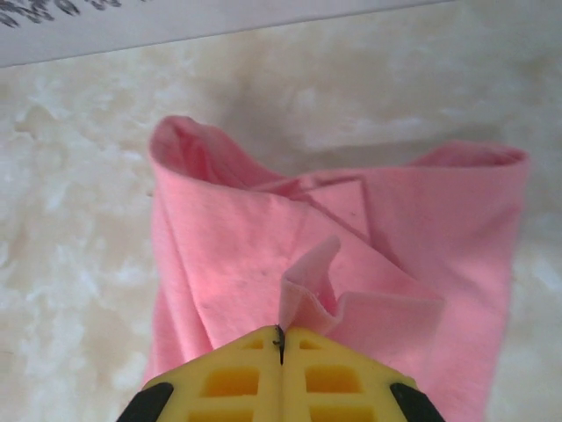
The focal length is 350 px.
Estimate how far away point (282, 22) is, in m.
0.213
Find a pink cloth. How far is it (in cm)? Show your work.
Location: (387, 259)
Endpoints: (155, 252), (509, 287)
Size in pixels = √((509 - 155)² + (287 - 252)²) = 356 px
Physical size ≈ 16.1 cm
Distance = focal length × physical size / size in pixels = 350 × 16.1 / 356 = 15.8 cm
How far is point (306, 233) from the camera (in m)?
0.157
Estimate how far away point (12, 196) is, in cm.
26.5
